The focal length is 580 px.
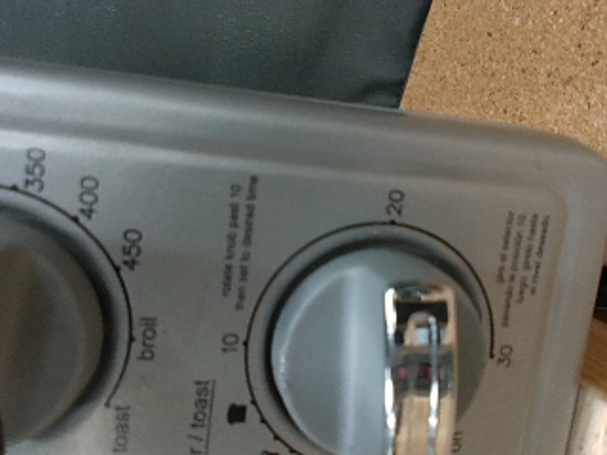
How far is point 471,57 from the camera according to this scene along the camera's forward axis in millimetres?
284

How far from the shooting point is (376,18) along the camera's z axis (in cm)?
34.8

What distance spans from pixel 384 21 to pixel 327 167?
0.286m

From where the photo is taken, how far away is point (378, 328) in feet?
0.270

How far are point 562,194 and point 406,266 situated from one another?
0.110 ft

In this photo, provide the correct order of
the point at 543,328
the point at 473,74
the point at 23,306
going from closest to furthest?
the point at 23,306 < the point at 543,328 < the point at 473,74

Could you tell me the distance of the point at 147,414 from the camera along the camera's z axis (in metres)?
0.093

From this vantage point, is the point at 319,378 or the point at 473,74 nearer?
the point at 319,378

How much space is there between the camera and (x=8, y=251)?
0.076 metres

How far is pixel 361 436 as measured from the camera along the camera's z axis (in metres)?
0.087

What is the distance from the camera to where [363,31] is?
35.1 centimetres

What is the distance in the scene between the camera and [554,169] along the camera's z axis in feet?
0.325

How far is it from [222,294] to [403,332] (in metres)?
0.030

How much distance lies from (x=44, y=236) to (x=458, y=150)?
65mm

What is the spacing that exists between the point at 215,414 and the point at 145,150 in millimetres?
43

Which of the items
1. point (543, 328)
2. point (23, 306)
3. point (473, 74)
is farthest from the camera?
point (473, 74)

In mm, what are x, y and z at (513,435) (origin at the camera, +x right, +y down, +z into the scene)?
(36, 38, 106)

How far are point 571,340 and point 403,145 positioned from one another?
49 millimetres

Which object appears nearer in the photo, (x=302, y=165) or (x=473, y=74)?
(x=302, y=165)

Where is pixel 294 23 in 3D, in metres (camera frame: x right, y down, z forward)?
(-0.011, -0.120, 0.345)

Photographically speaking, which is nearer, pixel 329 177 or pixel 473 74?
pixel 329 177

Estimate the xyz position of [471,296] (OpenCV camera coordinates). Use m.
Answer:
(0.027, 0.012, 0.100)

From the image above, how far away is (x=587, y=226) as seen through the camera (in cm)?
10.3
